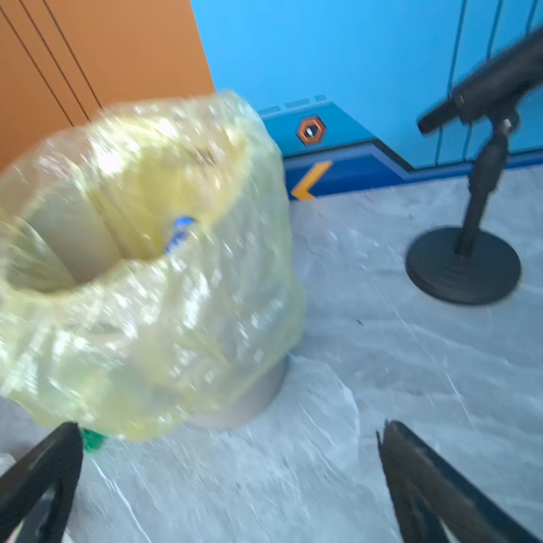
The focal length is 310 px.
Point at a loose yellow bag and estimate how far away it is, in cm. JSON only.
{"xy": [135, 329], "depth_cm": 15.1}
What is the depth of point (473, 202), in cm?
31.5
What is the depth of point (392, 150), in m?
0.492
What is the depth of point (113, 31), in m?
0.440
